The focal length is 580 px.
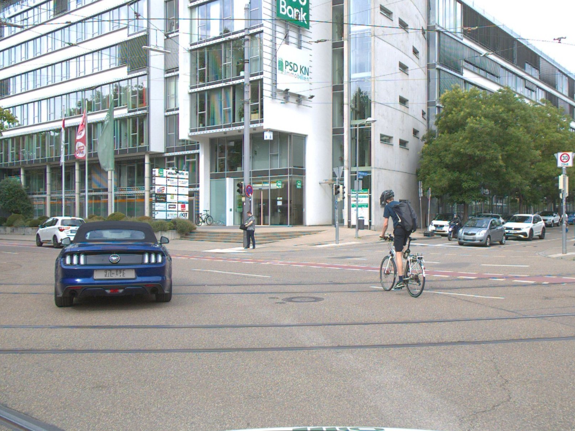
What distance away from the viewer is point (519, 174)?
4127 centimetres

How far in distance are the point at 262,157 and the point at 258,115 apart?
152 inches

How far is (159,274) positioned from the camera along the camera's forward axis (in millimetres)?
9124

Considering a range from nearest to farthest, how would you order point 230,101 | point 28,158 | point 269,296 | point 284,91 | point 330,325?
point 330,325 < point 269,296 < point 284,91 < point 230,101 < point 28,158

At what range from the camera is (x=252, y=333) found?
7.45 metres

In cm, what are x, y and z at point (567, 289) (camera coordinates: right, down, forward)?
(567, 143, 1155)

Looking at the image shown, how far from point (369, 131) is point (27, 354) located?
127 ft

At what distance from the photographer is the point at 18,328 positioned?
7.91 metres

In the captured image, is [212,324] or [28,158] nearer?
[212,324]

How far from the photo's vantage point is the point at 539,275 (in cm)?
1456

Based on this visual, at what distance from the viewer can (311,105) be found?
140ft

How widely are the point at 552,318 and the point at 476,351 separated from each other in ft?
8.78

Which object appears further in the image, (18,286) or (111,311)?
(18,286)

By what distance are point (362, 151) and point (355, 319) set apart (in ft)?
116

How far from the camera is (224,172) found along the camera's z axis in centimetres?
4820

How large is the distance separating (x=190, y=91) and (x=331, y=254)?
983 inches

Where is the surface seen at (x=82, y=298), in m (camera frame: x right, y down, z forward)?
(-3.09, 1.19, 8.87)

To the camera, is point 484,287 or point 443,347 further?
point 484,287

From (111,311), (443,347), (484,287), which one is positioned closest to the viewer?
(443,347)

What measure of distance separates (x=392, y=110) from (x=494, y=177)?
8.83 m

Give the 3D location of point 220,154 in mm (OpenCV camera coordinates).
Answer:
(-5377, -4653, 47029)

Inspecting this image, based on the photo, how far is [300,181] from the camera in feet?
150

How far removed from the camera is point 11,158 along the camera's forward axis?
64.8 m
